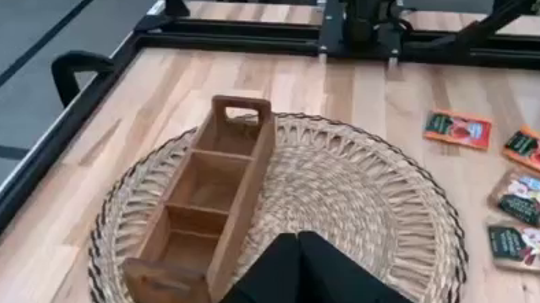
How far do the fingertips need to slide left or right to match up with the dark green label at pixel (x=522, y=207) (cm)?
right 26.7cm
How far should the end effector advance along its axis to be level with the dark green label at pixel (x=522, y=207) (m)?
around 0.330m
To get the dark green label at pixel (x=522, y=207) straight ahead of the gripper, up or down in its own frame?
down
